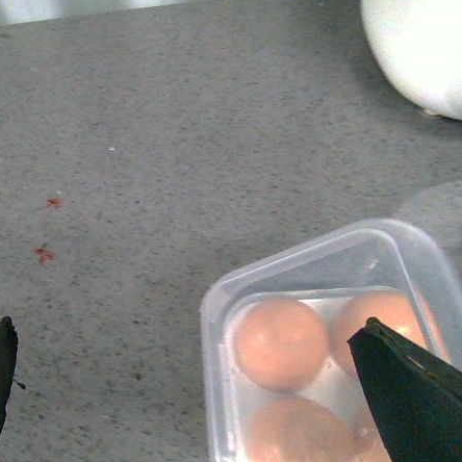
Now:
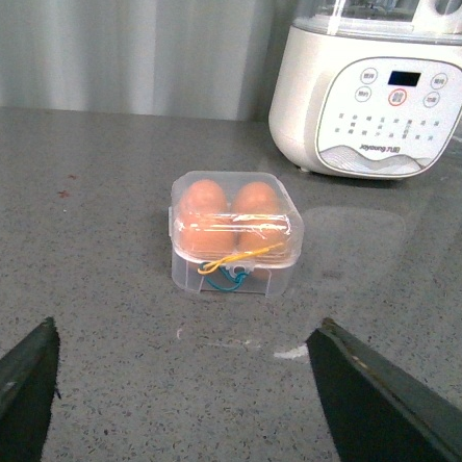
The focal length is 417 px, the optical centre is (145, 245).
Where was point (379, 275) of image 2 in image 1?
out of view
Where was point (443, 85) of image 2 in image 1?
out of view
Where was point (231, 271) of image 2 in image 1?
out of view
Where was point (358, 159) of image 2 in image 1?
out of view
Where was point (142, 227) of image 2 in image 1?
[175, 331]
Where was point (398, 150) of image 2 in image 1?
out of view
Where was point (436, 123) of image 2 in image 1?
out of view
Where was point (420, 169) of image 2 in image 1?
out of view
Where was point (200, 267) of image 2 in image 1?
out of view
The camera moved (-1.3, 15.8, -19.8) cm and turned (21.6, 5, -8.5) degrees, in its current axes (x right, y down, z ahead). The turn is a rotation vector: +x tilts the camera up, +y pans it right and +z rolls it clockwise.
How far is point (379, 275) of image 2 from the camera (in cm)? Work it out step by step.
In image 1: out of view, so can't triangulate
Estimated depth ≈ 36.2 cm
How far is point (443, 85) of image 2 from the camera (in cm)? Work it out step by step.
In image 1: out of view, so can't triangulate
Estimated depth ≈ 44.0 cm
